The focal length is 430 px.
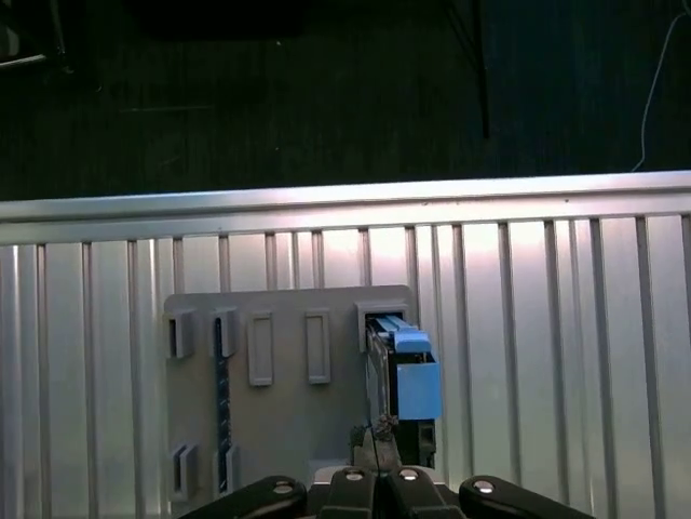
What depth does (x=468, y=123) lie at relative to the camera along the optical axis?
3.857 ft

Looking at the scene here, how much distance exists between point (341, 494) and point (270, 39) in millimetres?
1288

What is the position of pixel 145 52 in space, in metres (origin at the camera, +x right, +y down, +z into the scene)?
(-0.548, -0.587, 1.168)

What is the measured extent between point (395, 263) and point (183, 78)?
3.516 ft

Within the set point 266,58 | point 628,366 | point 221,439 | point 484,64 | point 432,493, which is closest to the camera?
point 432,493

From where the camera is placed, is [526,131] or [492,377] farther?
[526,131]

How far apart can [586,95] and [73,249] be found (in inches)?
51.90

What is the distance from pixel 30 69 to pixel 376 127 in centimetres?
87.1

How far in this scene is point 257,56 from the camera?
1.175 m

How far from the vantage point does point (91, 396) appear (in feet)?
1.173

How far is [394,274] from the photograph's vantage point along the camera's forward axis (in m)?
0.362

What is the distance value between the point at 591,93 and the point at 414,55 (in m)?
0.511

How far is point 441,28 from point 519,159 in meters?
0.427

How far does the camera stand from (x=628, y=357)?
35.9 cm

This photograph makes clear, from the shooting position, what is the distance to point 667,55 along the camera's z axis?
120.3 cm

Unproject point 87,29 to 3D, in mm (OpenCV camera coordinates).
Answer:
(-706, -650, 1167)

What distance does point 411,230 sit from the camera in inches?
14.42

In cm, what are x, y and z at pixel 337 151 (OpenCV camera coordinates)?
(-1.8, -30.9, 116.6)

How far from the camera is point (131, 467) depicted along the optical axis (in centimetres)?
35.5

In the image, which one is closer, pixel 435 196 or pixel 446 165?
pixel 435 196

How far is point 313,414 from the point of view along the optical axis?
34.9cm

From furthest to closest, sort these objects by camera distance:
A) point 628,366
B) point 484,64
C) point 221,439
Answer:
point 484,64, point 628,366, point 221,439

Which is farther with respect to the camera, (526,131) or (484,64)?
(526,131)
